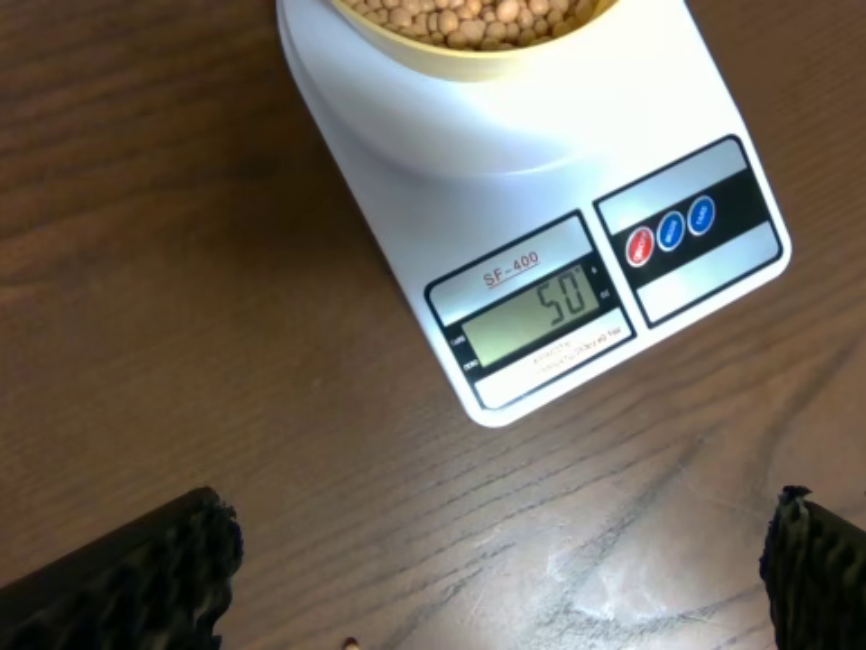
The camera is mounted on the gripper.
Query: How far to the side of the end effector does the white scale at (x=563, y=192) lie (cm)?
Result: 2.1 centimeters right.
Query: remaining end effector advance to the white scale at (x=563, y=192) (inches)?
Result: The white scale at (x=563, y=192): 6.0 inches.
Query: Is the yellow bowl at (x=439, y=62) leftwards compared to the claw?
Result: Yes.
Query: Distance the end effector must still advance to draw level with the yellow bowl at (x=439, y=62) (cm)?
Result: I'd say 11.9 centimeters.
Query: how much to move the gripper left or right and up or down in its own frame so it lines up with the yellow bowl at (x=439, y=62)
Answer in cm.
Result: Move 2.1 centimeters left and 6.6 centimeters up.
